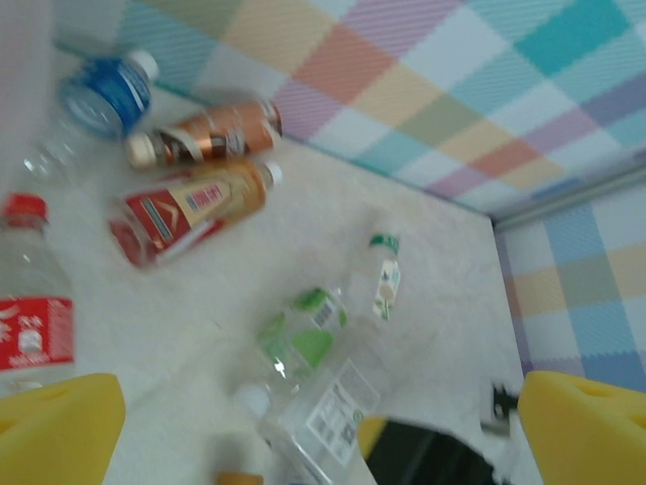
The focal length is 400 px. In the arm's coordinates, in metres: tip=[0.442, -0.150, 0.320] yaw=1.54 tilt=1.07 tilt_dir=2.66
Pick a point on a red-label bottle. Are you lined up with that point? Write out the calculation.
Red-label bottle: at (35, 323)
Going straight down, the gripper lands at: (79, 424)
Error right in the picture: about -0.049 m
Error up in the picture: about 0.058 m
Picture right, in the arm's axes = (cos(yaw), sin(yaw)) = (cos(1.54), sin(1.54)) = (0.031, 1.000)
Picture up, in the arm's axes = (-sin(yaw), cos(yaw)) = (-1.000, 0.031)
Move = error right * picture right + error up * picture up = -0.049 * (0.031, 1.000) + 0.058 * (-1.000, 0.031) = (-0.060, -0.047) m
Target = tip + move = (0.442, -0.150) + (-0.060, -0.047) = (0.382, -0.197) m
Distance to move = sqrt((-0.060)^2 + (-0.047)^2) = 0.076 m
Lined up (within 0.02 m)? 0.076 >= 0.02, so no
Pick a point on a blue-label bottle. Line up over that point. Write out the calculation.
Blue-label bottle: at (102, 96)
Going straight down, the gripper lands at: (79, 424)
Error right in the picture: about -0.052 m (measured parallel to the ground, though from here the point appears right of the landing spot)
Error up in the picture: about 0.249 m
Picture right, in the arm's axes = (cos(yaw), sin(yaw)) = (cos(1.54), sin(1.54)) = (0.031, 1.000)
Picture up, in the arm's axes = (-sin(yaw), cos(yaw)) = (-1.000, 0.031)
Move = error right * picture right + error up * picture up = -0.052 * (0.031, 1.000) + 0.249 * (-1.000, 0.031) = (-0.251, -0.044) m
Target = tip + move = (0.442, -0.150) + (-0.251, -0.044) = (0.191, -0.194) m
Distance to move = sqrt((-0.251)^2 + (-0.044)^2) = 0.255 m
Lined up to begin with (within 0.02 m)? 0.255 >= 0.02, so no
